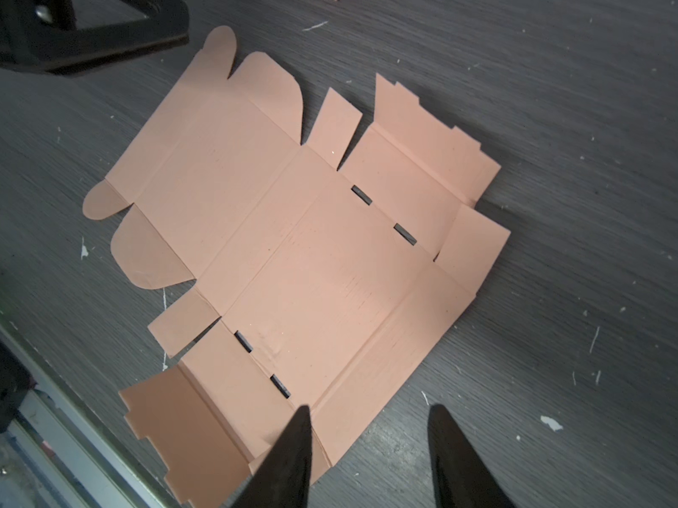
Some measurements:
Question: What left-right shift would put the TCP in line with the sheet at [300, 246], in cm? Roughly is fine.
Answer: Left by 5 cm.

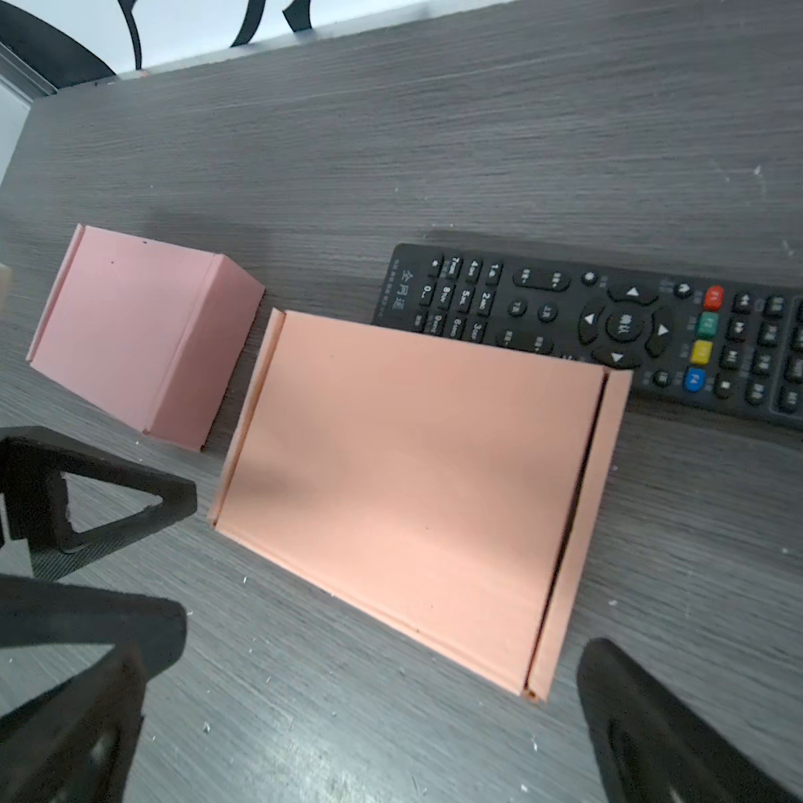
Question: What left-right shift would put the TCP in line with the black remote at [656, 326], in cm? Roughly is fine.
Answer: Right by 11 cm.

